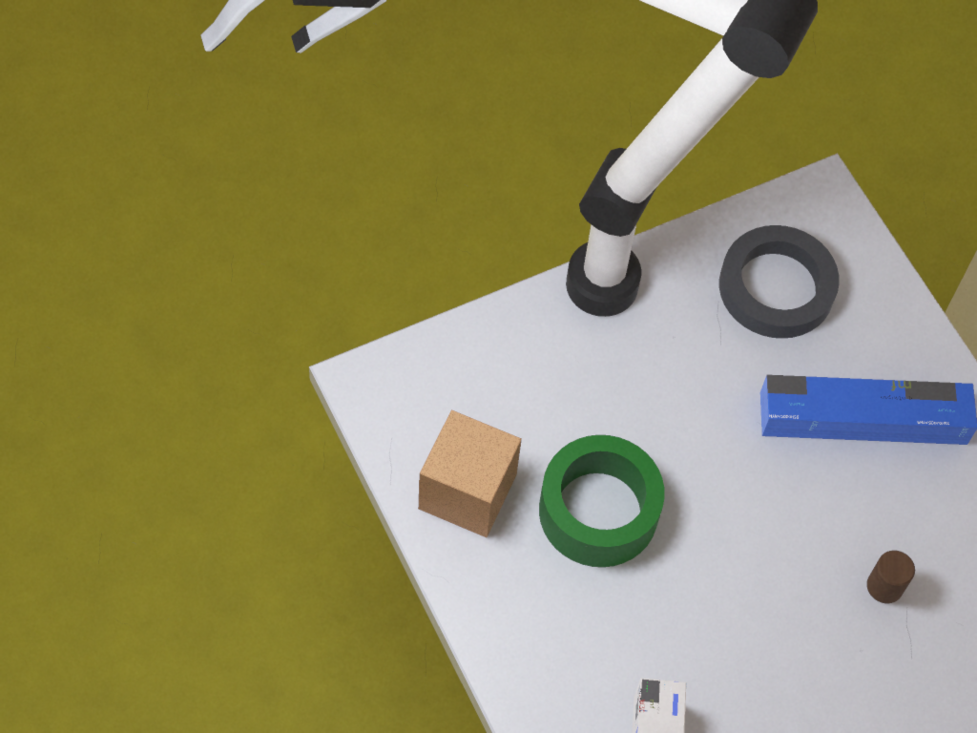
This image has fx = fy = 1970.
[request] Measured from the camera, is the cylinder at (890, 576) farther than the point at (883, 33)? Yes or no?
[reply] no
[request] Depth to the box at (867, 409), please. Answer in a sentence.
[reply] The box at (867, 409) has a depth from the camera of 1.81m.
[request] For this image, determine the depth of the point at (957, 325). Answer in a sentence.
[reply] The distance between the camera and the point at (957, 325) comes out to 2.56m.
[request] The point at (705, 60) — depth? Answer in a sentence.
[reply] The estimated depth of the point at (705, 60) from the camera is 1.54m.
